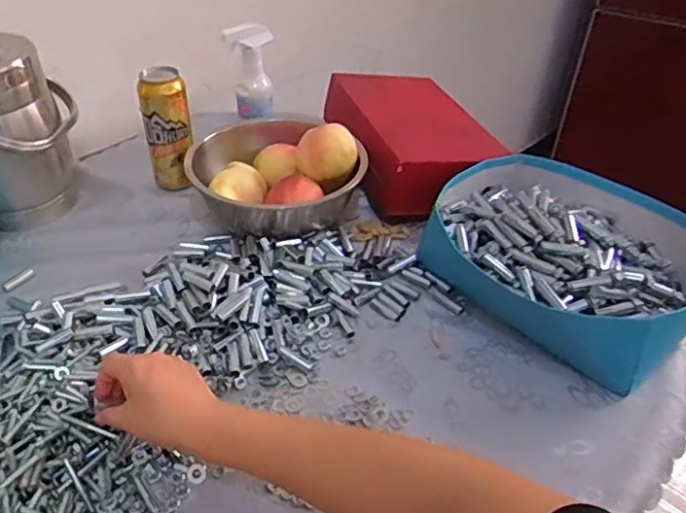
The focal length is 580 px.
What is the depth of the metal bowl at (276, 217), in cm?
77.8
